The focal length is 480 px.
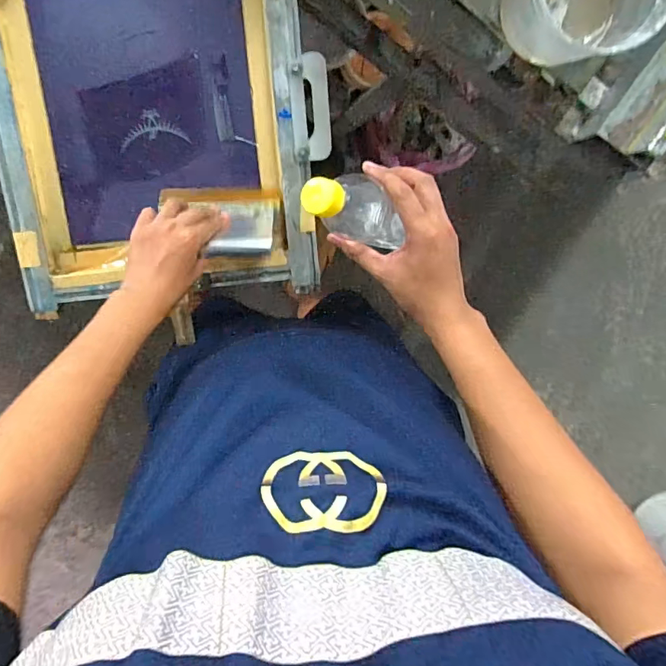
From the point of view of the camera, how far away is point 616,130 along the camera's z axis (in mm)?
544

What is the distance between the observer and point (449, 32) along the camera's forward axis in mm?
539

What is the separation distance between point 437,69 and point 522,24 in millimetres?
125

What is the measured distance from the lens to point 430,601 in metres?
0.231

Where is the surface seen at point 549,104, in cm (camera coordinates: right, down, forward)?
(24.5, -26.9, 57.0)

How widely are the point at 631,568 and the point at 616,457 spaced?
153.4 cm

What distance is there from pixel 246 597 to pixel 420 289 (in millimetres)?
305

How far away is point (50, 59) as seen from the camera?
0.529 metres

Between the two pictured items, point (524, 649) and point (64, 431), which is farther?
point (64, 431)

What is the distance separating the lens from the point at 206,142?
0.592m

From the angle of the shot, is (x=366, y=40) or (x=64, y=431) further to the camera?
(x=366, y=40)

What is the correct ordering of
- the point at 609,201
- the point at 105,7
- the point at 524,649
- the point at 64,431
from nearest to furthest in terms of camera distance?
the point at 524,649
the point at 64,431
the point at 105,7
the point at 609,201

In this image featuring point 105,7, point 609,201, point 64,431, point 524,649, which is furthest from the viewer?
point 609,201

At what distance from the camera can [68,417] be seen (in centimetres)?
36.5

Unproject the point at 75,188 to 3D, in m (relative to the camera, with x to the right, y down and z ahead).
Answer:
(-0.350, -0.197, 0.589)

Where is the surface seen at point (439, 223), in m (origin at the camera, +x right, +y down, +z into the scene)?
(0.093, -0.103, 0.445)

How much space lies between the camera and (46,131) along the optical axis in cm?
55.9

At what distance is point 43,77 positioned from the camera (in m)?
0.534

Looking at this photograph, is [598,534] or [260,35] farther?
[260,35]

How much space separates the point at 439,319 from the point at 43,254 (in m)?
0.511

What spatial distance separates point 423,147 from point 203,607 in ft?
3.646

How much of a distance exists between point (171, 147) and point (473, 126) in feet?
1.310

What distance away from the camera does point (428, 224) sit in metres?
0.437
